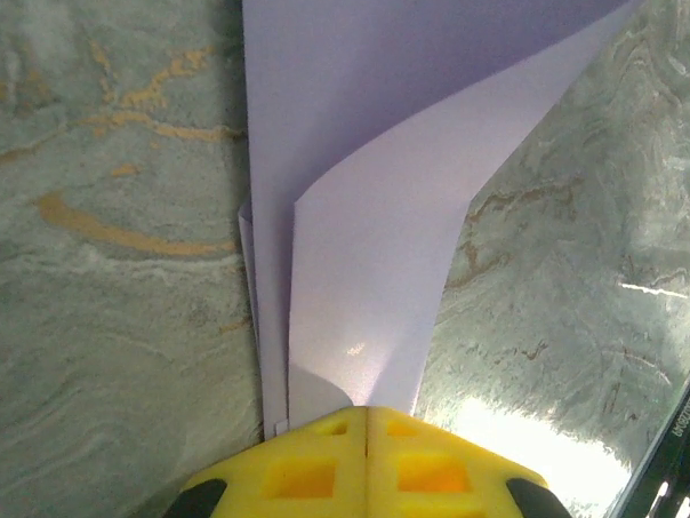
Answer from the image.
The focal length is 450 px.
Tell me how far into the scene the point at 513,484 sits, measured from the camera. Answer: approximately 6.0 centimetres
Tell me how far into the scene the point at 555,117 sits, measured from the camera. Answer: approximately 12.5 centimetres
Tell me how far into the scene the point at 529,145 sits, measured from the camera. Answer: approximately 11.8 centimetres
